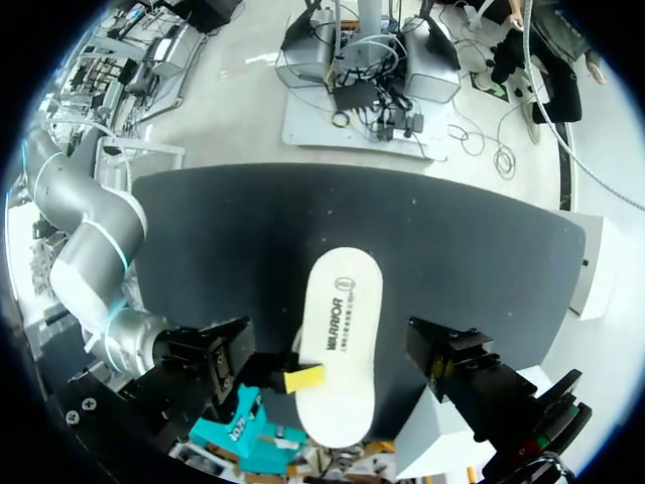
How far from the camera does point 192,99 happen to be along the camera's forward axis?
100.3 cm

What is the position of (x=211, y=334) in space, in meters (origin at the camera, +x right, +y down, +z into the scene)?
(-0.049, 0.036, 0.074)

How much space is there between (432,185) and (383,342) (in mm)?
273

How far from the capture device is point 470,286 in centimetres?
29.7

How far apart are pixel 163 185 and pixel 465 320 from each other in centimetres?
67.0

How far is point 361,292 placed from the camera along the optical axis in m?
0.179

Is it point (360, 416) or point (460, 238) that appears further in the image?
point (460, 238)

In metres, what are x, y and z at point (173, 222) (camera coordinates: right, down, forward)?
(-0.330, -0.055, 0.367)

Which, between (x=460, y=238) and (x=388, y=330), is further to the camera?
(x=388, y=330)

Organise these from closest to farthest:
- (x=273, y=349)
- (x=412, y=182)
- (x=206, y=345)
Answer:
(x=206, y=345), (x=412, y=182), (x=273, y=349)

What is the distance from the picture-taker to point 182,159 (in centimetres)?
110.5

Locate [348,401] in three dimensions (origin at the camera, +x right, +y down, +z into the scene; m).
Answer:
(0.021, 0.160, 0.180)

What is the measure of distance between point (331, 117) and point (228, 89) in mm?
761

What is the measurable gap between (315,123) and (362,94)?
0.265 meters

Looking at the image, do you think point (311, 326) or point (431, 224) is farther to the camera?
point (431, 224)

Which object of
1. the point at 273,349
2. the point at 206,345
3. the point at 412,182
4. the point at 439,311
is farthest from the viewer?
the point at 273,349

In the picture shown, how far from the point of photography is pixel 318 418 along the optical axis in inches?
7.13

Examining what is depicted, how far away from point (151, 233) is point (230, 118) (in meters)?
0.968

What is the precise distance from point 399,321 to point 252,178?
1.109 feet

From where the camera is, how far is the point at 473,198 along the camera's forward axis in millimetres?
269

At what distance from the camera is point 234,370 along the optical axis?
0.256ft

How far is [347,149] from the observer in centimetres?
96.6

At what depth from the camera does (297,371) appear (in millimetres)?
168
